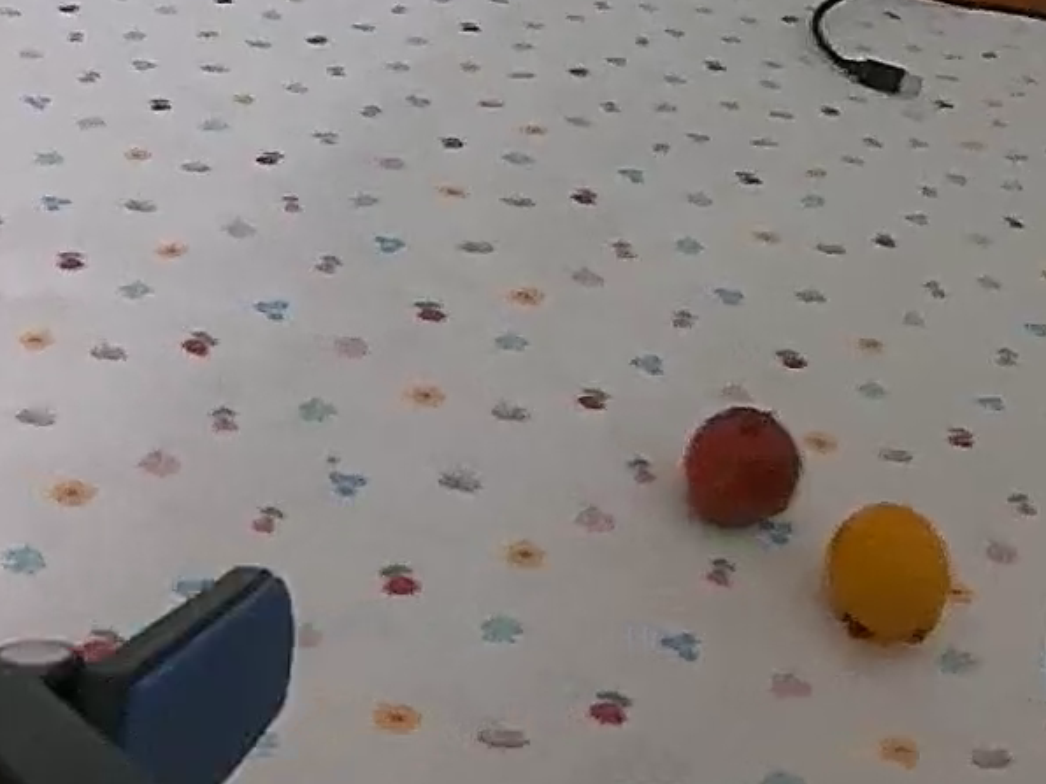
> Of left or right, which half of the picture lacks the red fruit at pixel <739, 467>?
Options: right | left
left
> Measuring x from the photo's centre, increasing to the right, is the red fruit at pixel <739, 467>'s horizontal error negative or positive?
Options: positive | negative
positive
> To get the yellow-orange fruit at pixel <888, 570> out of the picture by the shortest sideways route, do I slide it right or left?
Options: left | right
right
